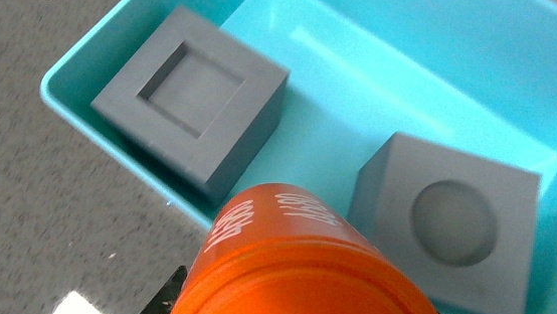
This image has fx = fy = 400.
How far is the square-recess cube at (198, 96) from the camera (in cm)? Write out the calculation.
Physical size: about 9.2 cm
Edges: (153, 155), (240, 43)
Apparent size = sqrt((240 - 153)^2 + (155 - 43)^2) = 142 px
Depth = focal length * physical size / apparent size = 400 * 9.2 / 142 = 25.9 cm
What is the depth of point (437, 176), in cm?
23.4
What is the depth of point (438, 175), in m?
0.234
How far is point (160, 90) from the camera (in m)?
0.265
